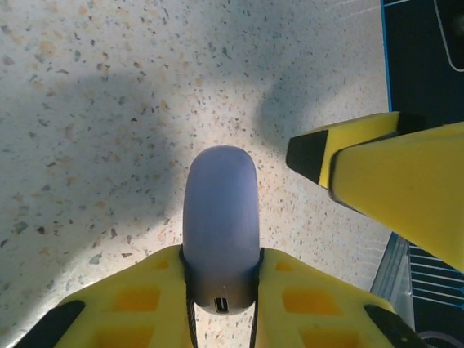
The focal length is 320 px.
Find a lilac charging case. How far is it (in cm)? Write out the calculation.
Position in the image: (220, 208)
Opposite edges: (221, 145), (221, 314)
Size in the image = 314 - 145 = 169 px
True size ≈ 4.4 cm
Depth = focal length * true size / size in the image = 320 * 4.4 / 169 = 8.3 cm
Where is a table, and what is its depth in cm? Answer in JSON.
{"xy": [79, 78], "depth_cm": 10.0}
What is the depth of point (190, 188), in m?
0.082
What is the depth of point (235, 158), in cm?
8.7
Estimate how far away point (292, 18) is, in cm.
22.1
